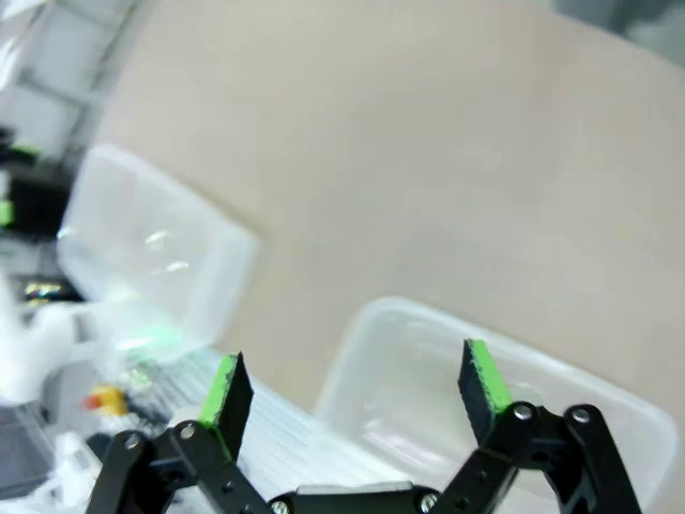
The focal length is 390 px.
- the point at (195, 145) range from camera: 549 mm.
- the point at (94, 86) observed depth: 1857 mm.
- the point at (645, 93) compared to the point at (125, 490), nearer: The point at (125, 490).
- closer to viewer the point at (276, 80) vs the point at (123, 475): The point at (123, 475).
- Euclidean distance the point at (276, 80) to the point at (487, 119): 293 mm.
